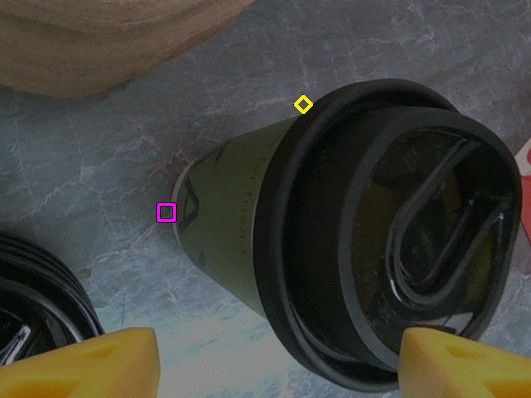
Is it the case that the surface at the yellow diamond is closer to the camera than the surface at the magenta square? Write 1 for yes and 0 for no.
0
